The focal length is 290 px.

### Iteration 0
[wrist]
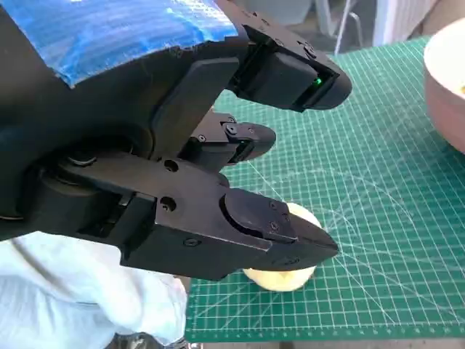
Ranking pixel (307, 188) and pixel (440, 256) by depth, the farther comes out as pixel (307, 188).

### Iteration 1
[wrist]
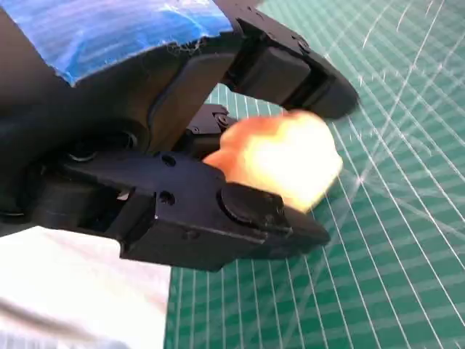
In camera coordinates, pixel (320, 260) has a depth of 13.2 cm.
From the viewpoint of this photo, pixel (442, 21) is 18.0 cm away.
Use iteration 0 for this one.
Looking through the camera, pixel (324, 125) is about 36.0 cm away.
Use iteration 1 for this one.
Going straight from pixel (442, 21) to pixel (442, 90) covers 6.5 cm.
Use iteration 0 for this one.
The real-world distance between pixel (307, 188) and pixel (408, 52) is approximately 28.8 cm.
